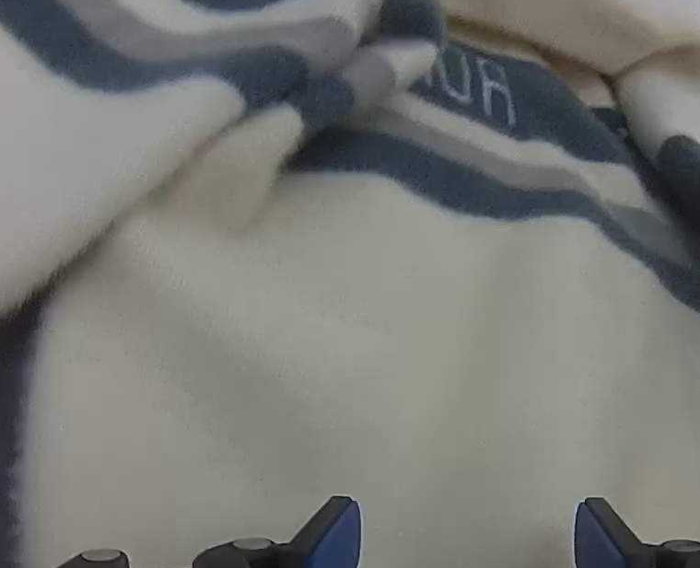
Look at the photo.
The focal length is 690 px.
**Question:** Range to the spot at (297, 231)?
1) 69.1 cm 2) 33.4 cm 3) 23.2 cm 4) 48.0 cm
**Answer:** 3) 23.2 cm

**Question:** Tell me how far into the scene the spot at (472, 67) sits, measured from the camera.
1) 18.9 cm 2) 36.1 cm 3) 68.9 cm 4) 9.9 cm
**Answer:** 2) 36.1 cm

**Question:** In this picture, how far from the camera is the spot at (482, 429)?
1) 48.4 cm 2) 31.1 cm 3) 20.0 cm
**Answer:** 3) 20.0 cm

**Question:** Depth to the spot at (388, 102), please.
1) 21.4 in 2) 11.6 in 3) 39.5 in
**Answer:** 2) 11.6 in

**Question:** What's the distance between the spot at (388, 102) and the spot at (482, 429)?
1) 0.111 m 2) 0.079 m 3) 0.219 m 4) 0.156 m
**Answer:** 4) 0.156 m

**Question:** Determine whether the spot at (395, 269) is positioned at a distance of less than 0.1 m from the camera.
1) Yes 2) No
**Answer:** 2) No

